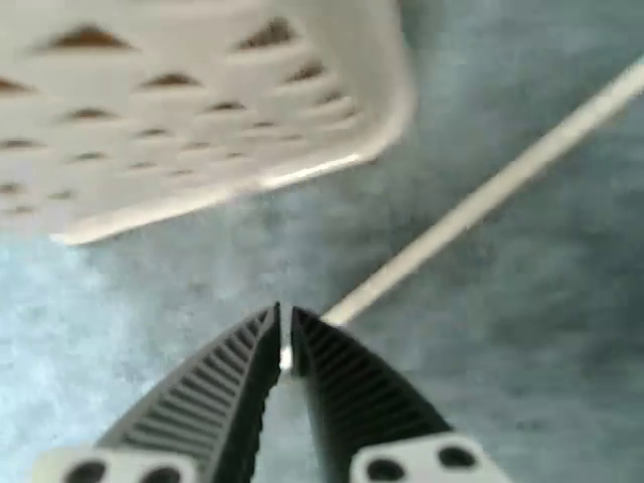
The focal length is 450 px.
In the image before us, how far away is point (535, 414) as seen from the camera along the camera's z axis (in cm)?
13.1

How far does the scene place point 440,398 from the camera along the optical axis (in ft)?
0.454

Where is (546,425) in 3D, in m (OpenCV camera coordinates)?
(0.065, 0.052, 0.131)

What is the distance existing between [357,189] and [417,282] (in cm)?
3.4

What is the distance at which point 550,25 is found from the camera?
124mm

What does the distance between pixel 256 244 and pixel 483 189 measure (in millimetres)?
74

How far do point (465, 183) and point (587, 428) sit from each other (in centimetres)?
7.7

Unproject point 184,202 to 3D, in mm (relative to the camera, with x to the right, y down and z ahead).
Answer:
(-48, -15, 159)

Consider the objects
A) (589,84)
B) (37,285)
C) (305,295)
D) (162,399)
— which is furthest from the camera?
(37,285)

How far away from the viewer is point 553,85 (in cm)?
12.5

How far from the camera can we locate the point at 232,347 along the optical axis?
0.106 meters

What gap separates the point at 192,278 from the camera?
0.162 m

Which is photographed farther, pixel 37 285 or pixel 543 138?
pixel 37 285

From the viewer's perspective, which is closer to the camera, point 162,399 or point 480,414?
point 162,399

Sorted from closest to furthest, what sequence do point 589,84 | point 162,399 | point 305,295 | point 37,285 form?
1. point 162,399
2. point 589,84
3. point 305,295
4. point 37,285

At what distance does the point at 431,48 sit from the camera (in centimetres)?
13.4

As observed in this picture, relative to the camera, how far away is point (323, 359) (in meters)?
0.104

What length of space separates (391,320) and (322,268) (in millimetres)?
28

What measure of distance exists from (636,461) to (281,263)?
117 millimetres

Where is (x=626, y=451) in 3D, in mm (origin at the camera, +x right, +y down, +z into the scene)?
(85, 57, 125)

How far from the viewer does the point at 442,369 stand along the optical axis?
0.452ft

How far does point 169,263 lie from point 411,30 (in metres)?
0.111

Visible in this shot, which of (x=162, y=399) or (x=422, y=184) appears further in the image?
(x=422, y=184)
